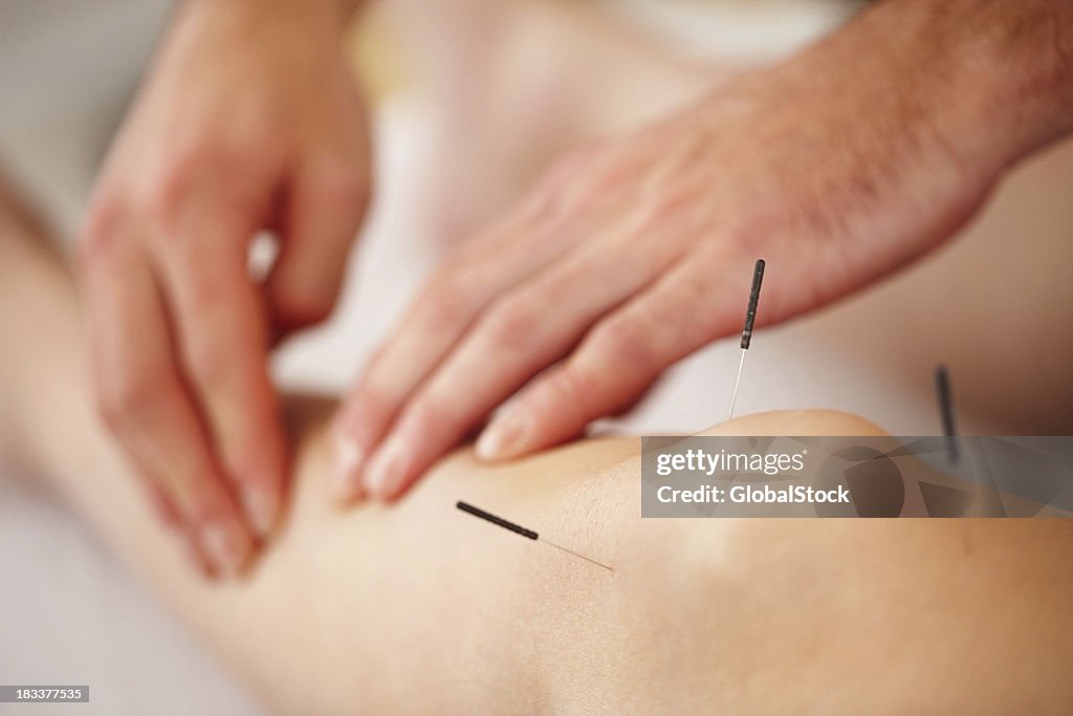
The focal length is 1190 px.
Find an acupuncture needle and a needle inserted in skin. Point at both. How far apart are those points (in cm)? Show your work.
Acupuncture needle: at (749, 325), depth ≈ 29.3 cm
Needle inserted in skin: at (523, 532), depth ≈ 30.1 cm
Difference across the image ≈ 7.6 cm
Depth difference = 30.1 - 29.3 = 0.8 cm
Total distance = sqrt(difference across the image^2 + depth difference^2) = sqrt(7.6^2 + 0.8^2) = 7.6 cm
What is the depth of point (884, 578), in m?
0.24
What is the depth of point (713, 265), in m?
0.33
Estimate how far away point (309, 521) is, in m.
0.37
